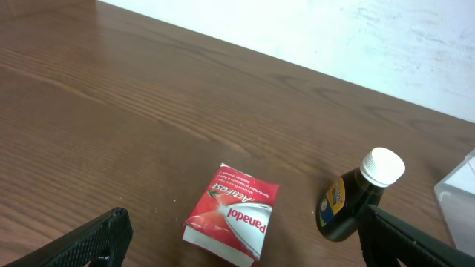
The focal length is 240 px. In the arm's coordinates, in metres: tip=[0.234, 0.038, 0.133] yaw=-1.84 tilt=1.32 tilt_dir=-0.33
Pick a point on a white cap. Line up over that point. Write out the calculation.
White cap: pixel (381, 167)
Spot straight below the gripper: below the picture
Gap right in the picture ≈ 0.133 m
Gap up in the picture ≈ 0.085 m
Picture right, in the arm's axes = (cos(yaw), sin(yaw)) = (cos(-1.84), sin(-1.84)) = (-0.266, -0.964)
Picture up, in the arm's axes = (-sin(yaw), cos(yaw)) = (0.964, -0.266)
Move = gap right × picture right + gap up × picture up = 0.133 × (-0.266, -0.964) + 0.085 × (0.964, -0.266) = (0.047, -0.151) m
New position = tip + move = (0.234, 0.038) + (0.047, -0.151) = (0.281, -0.113) m
Distance to move = √(0.047² + (-0.151)²) = 0.158 m
Lined up before moving (within 0.02 m)? 0.158 ≥ 0.02, so no
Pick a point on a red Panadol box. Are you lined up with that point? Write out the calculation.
Red Panadol box: pixel (226, 223)
Spot straight below the gripper: below the picture
Gap right in the picture ≈ 0.016 m
Gap up in the picture ≈ 0.061 m
Picture right, in the arm's axes = (cos(yaw), sin(yaw)) = (cos(-1.84), sin(-1.84)) = (-0.266, -0.964)
Picture up, in the arm's axes = (-sin(yaw), cos(yaw)) = (0.964, -0.266)
Move = gap right × picture right + gap up × picture up = 0.016 × (-0.266, -0.964) + 0.061 × (0.964, -0.266) = (0.055, -0.032) m
New position = tip + move = (0.234, 0.038) + (0.055, -0.032) = (0.289, 0.006) m
Distance to move = √(0.055² + (-0.032)²) = 0.064 m
Lined up (within 0.02 m)? 0.064 ≥ 0.02, so no
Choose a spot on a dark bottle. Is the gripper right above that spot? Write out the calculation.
Dark bottle: pixel (357, 190)
Spot straight below the gripper: below the picture
Gap right in the picture ≈ 0.129 m
Gap up in the picture ≈ 0.083 m
Picture right, in the arm's axes = (cos(yaw), sin(yaw)) = (cos(-1.84), sin(-1.84)) = (-0.266, -0.964)
Picture up, in the arm's axes = (-sin(yaw), cos(yaw)) = (0.964, -0.266)
Move = gap right × picture right + gap up × picture up = 0.129 × (-0.266, -0.964) + 0.083 × (0.964, -0.266) = (0.046, -0.146) m
New position = tip + move = (0.234, 0.038) + (0.046, -0.146) = (0.280, -0.108) m
Distance to move = √(0.046² + (-0.146)²) = 0.153 m
Lined up (within 0.02 m)? 0.153 ≥ 0.02, so no
